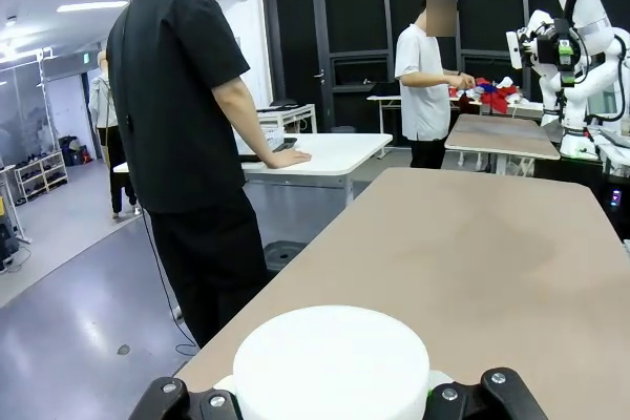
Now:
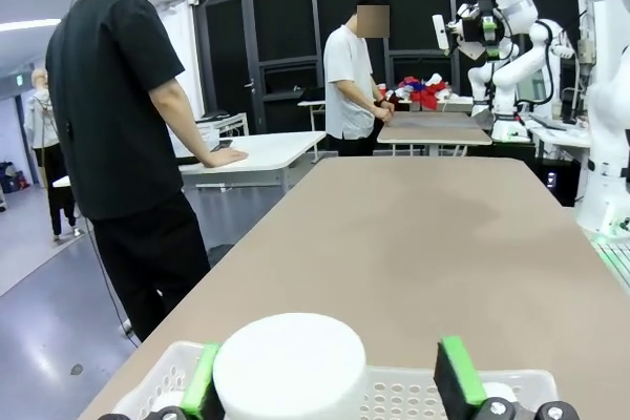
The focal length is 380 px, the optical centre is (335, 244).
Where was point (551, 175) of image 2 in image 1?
[616, 193]
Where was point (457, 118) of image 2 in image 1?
[526, 126]
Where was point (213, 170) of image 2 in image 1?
[275, 171]
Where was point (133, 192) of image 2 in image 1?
[193, 189]
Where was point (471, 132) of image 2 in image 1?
[540, 144]
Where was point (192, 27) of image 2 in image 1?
[262, 15]
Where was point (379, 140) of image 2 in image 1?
[447, 145]
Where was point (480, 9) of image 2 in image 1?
[556, 31]
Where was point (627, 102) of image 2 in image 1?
out of view
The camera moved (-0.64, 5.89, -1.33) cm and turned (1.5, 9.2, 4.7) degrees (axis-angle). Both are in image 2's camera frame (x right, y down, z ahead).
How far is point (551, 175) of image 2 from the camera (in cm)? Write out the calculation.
In image 1: (616, 193)
Lens distortion: too large to triangulate
Estimated depth ~ 247.4 cm
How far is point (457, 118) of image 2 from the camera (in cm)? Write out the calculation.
In image 1: (526, 126)
Lens distortion: too large to triangulate
Estimated depth ~ 240.8 cm
